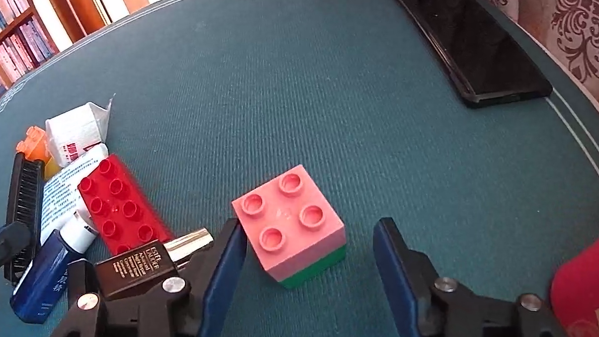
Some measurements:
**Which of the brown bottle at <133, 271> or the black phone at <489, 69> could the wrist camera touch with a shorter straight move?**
the brown bottle

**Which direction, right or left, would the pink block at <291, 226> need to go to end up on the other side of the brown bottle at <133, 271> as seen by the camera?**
left

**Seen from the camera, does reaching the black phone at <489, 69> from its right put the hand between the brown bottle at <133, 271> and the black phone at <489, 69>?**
no

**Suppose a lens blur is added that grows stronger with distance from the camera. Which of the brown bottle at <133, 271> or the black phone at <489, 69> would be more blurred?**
the black phone

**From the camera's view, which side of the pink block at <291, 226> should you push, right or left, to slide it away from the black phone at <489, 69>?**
right

